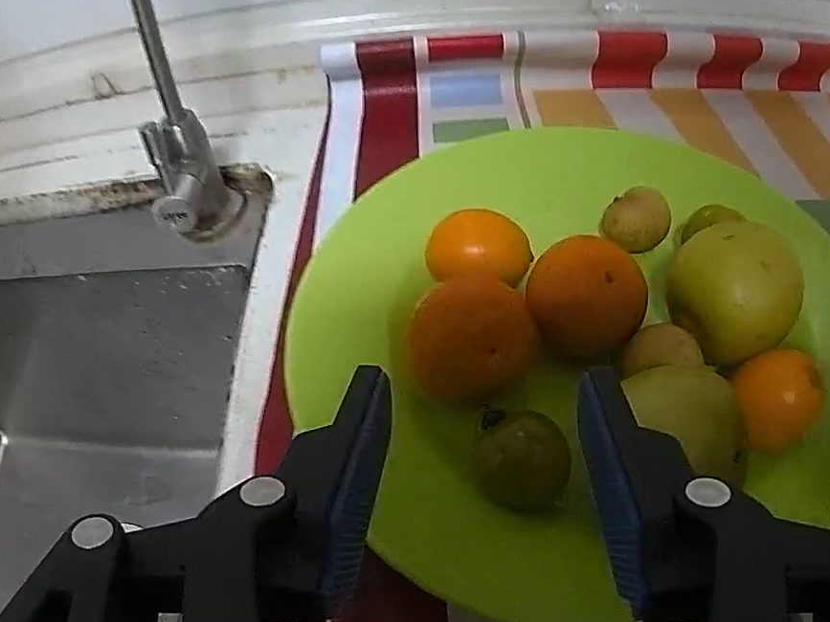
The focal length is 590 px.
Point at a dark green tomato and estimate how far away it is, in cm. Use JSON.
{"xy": [522, 459], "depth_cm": 14.9}
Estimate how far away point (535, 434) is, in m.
0.152
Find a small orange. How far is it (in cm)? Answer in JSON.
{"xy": [778, 397], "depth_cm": 15.7}
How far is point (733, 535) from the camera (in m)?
0.067
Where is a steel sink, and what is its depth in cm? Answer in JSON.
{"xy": [11, 377], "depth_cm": 30.6}
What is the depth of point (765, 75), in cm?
34.8
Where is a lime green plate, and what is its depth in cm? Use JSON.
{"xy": [395, 221], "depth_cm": 23.3}
